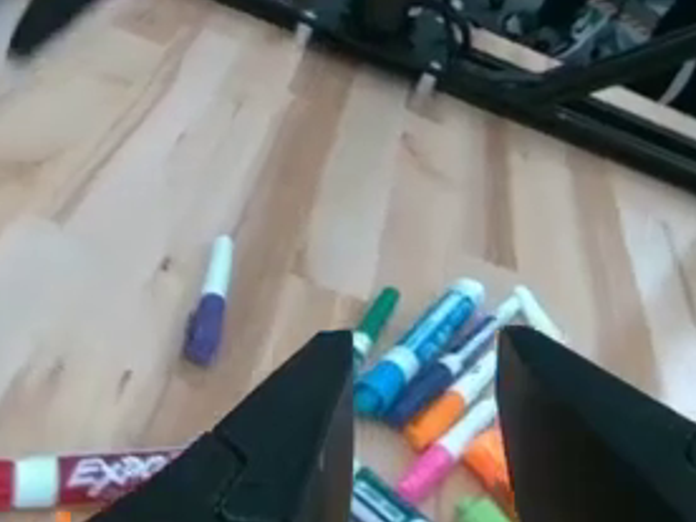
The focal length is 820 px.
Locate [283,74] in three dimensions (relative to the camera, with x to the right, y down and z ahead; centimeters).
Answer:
(-4.7, -13.8, 59.6)

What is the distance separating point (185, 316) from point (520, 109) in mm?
399

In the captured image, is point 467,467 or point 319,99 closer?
point 467,467

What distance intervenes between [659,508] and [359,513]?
26.8cm

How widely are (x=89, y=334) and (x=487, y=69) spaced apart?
0.452 metres

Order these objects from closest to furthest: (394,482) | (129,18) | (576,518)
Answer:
(576,518), (394,482), (129,18)

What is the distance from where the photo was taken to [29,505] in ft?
0.901

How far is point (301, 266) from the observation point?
0.434 m

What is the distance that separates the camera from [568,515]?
0.271 ft

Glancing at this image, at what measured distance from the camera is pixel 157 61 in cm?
54.8

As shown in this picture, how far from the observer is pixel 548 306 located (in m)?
0.486

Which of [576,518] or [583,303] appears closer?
[576,518]

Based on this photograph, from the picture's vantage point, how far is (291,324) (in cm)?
39.8

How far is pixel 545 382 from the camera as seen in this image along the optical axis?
0.089m

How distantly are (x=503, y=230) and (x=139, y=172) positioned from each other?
235 mm

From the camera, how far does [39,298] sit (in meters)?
0.355

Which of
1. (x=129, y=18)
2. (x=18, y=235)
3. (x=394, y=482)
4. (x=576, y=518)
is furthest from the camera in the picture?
(x=129, y=18)

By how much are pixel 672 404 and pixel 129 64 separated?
393 millimetres

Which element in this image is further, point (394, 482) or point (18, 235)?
point (18, 235)

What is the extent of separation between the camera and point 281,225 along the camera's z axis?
0.456 meters

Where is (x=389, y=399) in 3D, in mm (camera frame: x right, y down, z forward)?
(18, 61, 365)

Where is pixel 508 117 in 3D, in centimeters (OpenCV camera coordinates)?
(13.4, -12.1, 67.8)

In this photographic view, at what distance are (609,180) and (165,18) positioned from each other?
1.213ft
